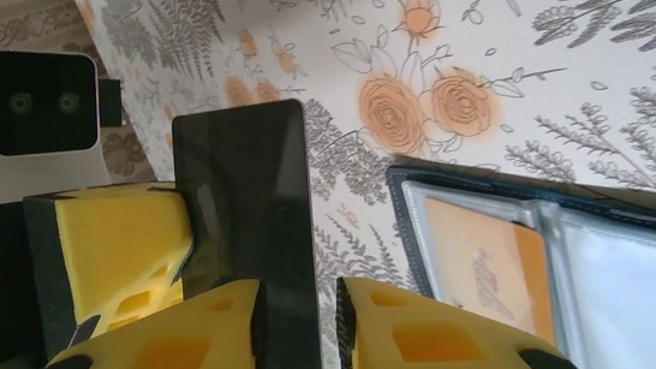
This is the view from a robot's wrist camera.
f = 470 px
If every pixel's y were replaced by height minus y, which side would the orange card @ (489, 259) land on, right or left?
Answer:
Right
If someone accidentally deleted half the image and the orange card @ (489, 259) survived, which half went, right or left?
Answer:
Left
